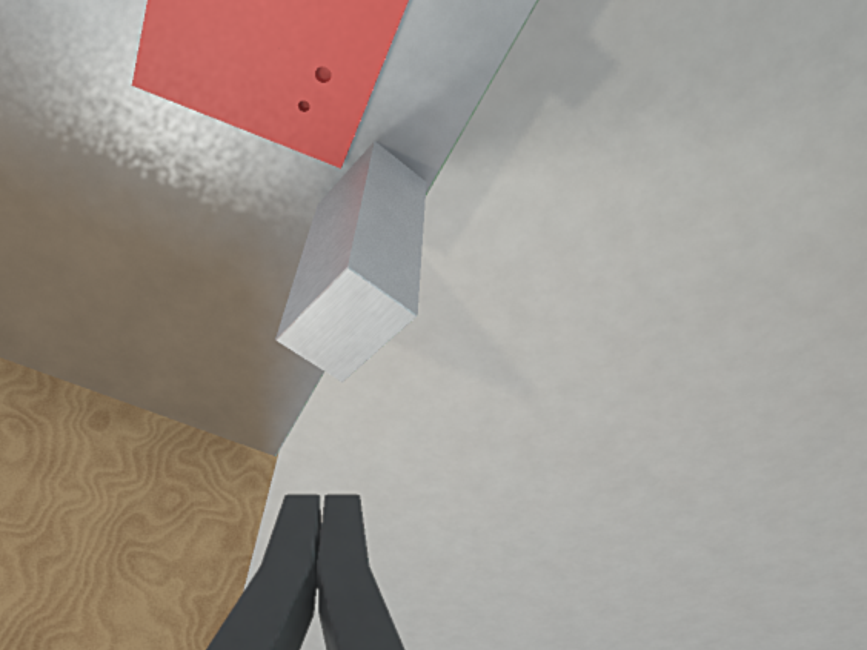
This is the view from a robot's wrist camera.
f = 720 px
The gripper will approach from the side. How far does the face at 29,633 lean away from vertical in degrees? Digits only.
0
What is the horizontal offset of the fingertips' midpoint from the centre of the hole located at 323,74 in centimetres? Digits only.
9
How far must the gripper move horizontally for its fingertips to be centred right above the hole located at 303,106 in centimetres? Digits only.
12
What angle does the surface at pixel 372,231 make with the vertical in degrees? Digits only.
0
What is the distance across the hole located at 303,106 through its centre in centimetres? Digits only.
1
